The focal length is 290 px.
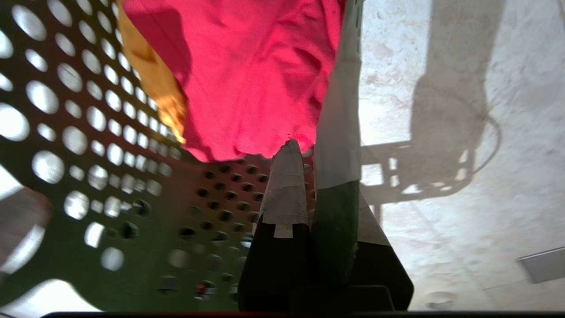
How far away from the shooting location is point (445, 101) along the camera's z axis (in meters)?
0.484

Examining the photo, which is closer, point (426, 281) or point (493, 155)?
point (493, 155)

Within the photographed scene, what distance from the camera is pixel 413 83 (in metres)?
0.474

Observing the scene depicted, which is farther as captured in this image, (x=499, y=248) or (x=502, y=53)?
(x=499, y=248)

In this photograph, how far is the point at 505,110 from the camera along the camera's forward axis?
1.586 feet

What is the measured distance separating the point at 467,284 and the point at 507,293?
121 millimetres

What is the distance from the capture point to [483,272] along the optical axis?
0.745 meters

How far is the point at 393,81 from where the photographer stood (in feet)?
1.573

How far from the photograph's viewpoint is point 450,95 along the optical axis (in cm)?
47.7

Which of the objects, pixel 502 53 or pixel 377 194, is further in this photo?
pixel 377 194

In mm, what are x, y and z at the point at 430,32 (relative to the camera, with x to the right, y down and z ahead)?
(226, -194, 434)

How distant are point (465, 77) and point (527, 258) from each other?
53.7 cm

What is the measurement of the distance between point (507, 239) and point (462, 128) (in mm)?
353

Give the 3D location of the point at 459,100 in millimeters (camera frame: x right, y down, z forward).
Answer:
(299, -99, 480)

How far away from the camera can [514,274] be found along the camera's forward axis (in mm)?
737

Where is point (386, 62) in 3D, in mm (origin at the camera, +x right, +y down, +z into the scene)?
(169, -158, 464)

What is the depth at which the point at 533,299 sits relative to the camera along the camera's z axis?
791 millimetres

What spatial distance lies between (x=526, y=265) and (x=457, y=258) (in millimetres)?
171

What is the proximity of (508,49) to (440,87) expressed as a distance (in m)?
0.107

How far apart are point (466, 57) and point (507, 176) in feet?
0.899

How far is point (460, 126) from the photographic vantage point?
505 mm
